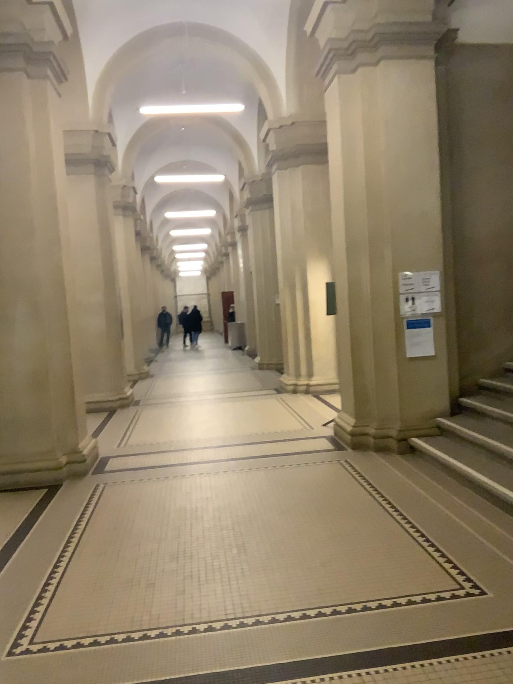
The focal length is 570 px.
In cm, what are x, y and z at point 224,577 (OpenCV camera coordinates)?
(-18, 141, 332)

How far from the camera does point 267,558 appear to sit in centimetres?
354

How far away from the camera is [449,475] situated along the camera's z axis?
4.80 metres

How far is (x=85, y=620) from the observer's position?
2955mm

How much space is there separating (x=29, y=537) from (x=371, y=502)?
2.53 m

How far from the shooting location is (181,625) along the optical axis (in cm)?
285

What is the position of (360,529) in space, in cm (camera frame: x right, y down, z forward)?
(72, 133, 390)

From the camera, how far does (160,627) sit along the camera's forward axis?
112 inches

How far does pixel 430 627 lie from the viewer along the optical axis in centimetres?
270

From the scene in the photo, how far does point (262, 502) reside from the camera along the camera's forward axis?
455 centimetres

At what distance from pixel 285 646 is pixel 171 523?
1753 mm

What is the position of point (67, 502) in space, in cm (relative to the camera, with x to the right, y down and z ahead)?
(-158, 141, 478)

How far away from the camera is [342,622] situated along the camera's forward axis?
109 inches

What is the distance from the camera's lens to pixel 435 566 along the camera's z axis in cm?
330
